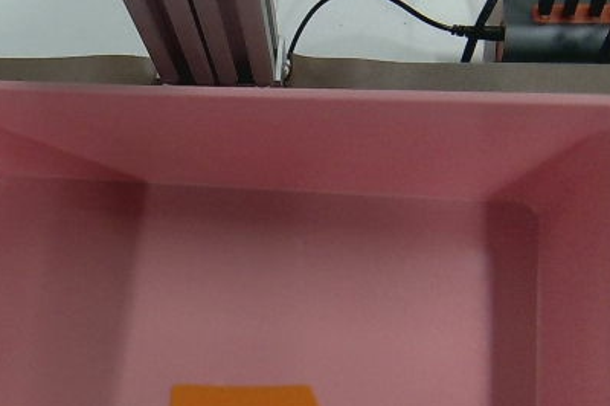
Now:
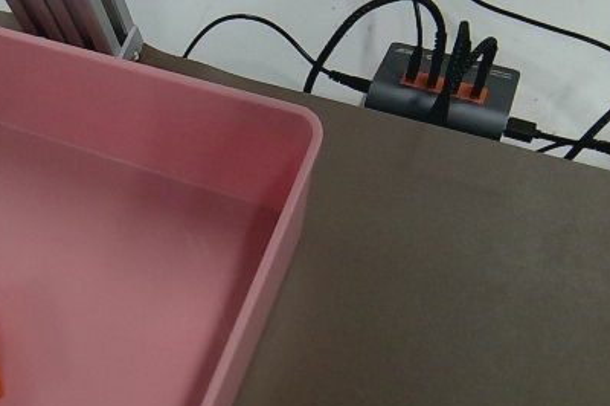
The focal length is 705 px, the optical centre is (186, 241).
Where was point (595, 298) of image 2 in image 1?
out of view
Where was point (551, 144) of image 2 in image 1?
out of view
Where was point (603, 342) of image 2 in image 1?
out of view
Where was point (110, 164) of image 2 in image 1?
[296, 196]
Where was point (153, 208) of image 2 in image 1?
[364, 233]
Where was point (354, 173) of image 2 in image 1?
hidden
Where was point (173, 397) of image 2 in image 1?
out of view
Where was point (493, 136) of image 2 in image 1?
out of view
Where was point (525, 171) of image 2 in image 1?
out of view
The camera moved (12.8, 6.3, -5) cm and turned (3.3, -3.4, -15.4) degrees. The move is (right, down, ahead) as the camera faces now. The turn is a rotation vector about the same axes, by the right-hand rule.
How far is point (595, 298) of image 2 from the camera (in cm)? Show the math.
Same point in image 1: out of view, so can't triangulate
Estimated depth ≈ 35.1 cm
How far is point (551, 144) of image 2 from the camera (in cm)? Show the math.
Same point in image 1: out of view, so can't triangulate
Estimated depth ≈ 47.5 cm
